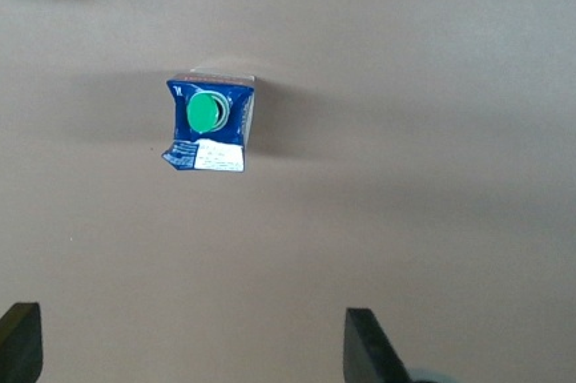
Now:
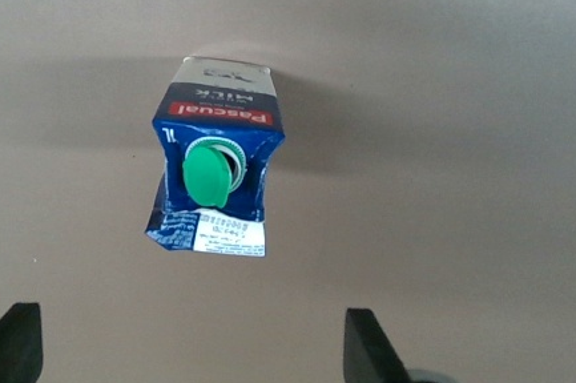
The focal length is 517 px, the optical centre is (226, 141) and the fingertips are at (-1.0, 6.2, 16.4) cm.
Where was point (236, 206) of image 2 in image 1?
[223, 137]
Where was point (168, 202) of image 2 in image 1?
[177, 136]
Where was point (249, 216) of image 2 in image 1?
[232, 141]
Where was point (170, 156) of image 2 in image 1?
[178, 104]
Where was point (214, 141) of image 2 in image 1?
[208, 93]
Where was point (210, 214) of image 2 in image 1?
[206, 144]
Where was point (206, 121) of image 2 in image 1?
[203, 83]
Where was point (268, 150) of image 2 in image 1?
[243, 98]
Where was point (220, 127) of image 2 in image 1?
[212, 85]
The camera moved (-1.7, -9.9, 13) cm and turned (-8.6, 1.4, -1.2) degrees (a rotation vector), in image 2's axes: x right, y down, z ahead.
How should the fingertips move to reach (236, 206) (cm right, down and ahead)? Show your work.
Same point in image 1: (223, 137)
Lens distortion: small
Corrected for the turn = (223, 137) rotated by (8.6, -1.4, 1.2) degrees = (211, 59)
Disparity in y = 59 − 206 = -147 px
Pixels from centre = 59 − 141 = -82 px
Depth = (focal length × move down − pixels from centre × move ahead) / disparity = (517 × (-9.9) − (-82) × 13) / (-147) = (-5118.3 − (-1066)) / (-147) = -4052.3 / (-147) = 27.6 cm
Right of the camera = (x − centre x) × depth / focal length = (236 − 226) × 27.6 / 517 = 0.5 cm
Down from the camera = (y − centre y) × depth / focal length = (206 − 141) × 27.6 / 517 = 3.5 cm
Offset = (right, down, depth) − fingertips = (0.5, 3.5, 27.6) − (-1.0, 6.2, 16.4) = (1.5, -2.7, 11.2) cm
Between the fingers? no
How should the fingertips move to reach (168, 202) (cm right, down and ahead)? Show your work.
Same point in image 1: (177, 136)
Lens distortion: small
Corrected for the turn = (177, 136) rotated by (8.6, -1.4, 1.2) degrees = (164, 56)
Disparity in y = 56 − 202 = -146 px
Pixels from centre = 56 − 141 = -85 px
Depth = (focal length × move down − pixels from centre × move ahead) / disparity = (517 × (-9.9) − (-85) × 13) / (-146) = (-5118.3 − (-1105)) / (-146) = -4013.3 / (-146) = 27.5 cm
Right of the camera = (x − centre x) × depth / focal length = (168 − 226) × 27.5 / 517 = -3.1 cm
Down from the camera = (y − centre y) × depth / focal length = (202 − 141) × 27.5 / 517 = 3.2 cm
Offset = (right, down, depth) − fingertips = (-3.1, 3.2, 27.5) − (-1.0, 6.2, 16.4) = (-2.1, -3.0, 11.1) cm
Between the fingers? no
